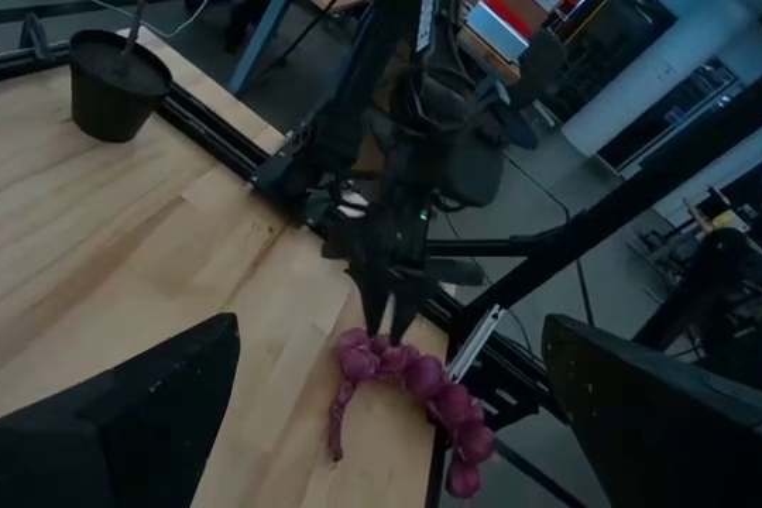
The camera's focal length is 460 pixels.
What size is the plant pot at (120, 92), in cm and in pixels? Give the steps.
Real size ~ 13.7 cm
Edge pixels: (121, 37), (121, 141)
Size in pixels = 141 - 37 = 104 px
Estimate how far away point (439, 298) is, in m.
0.831
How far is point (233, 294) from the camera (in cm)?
58.0
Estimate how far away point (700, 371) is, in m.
0.075
